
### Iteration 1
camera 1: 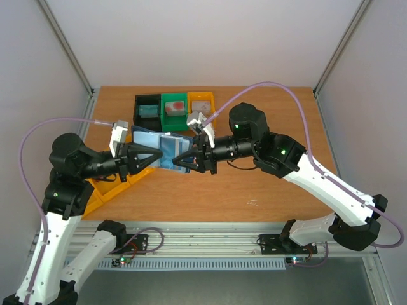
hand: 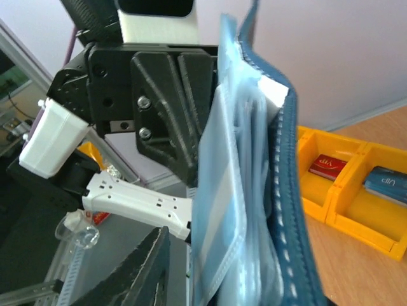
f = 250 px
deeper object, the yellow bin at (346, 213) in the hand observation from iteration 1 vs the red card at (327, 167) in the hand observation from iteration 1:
the red card

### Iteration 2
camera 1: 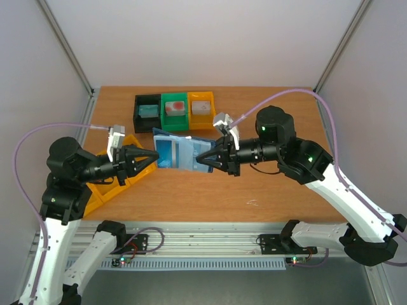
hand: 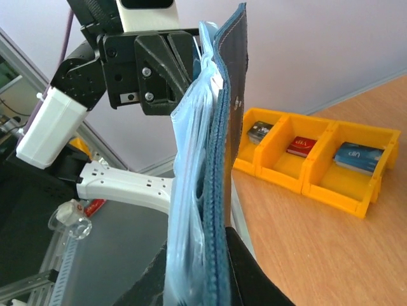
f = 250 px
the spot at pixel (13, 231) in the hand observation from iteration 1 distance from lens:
254.7 cm

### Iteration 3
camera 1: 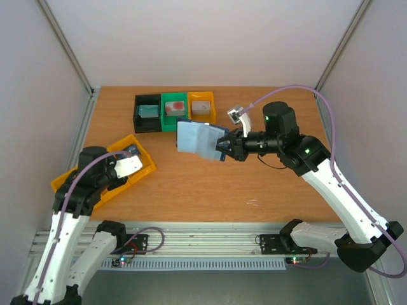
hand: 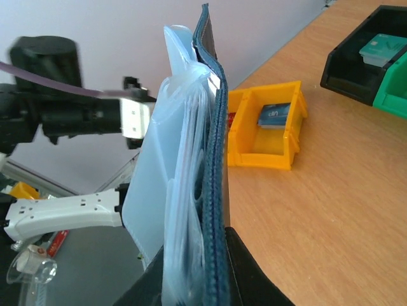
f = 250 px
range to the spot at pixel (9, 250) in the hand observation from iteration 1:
233.3 cm
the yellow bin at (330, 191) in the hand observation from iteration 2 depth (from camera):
47.8 cm
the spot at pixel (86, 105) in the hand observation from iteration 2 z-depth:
32.9 cm
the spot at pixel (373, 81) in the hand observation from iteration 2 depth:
74.7 cm
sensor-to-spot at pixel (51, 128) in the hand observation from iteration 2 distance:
36.3 cm
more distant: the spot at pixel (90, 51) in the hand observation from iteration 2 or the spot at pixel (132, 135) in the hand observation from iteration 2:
the spot at pixel (132, 135) in the hand observation from iteration 2
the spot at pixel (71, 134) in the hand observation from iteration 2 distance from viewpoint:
37.5 cm
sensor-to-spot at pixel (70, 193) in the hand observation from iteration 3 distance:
78.5 cm
